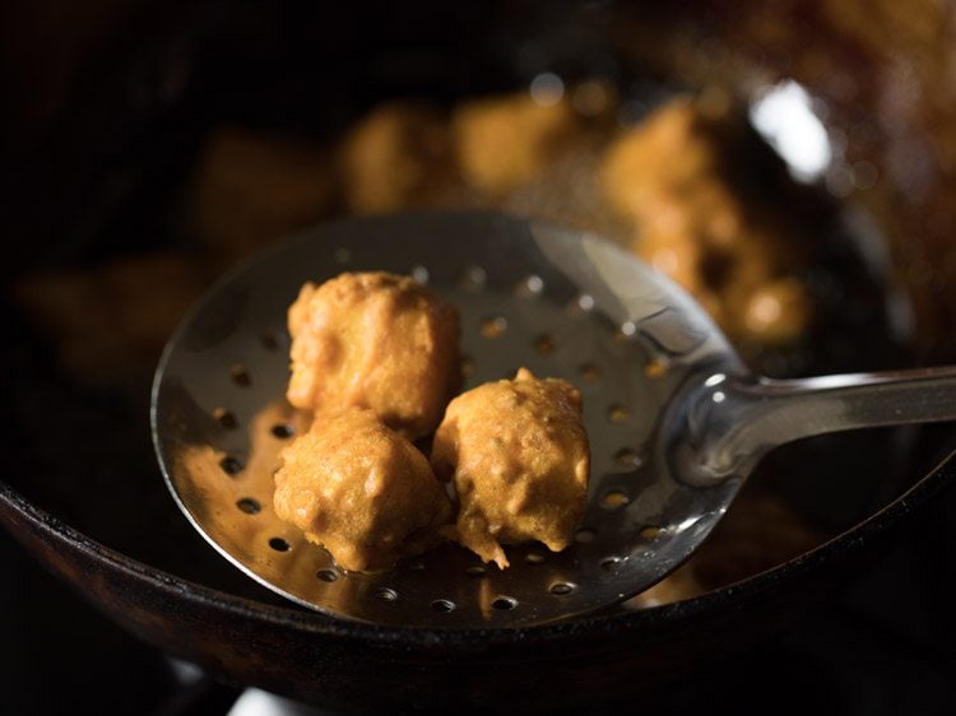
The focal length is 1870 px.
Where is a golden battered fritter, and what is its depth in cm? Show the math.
Pixel: (515, 463)
Endpoints: (502, 567), (518, 371)
Size in pixels = sqrt((518 - 502)^2 + (567 - 371)^2) = 197 px
Actual size: about 3.8 cm
Depth = focal length * actual size / size in pixels = 1870 * 3.8 / 197 = 36.1 cm
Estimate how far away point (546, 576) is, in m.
0.365
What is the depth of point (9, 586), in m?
0.447
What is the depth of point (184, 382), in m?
0.392
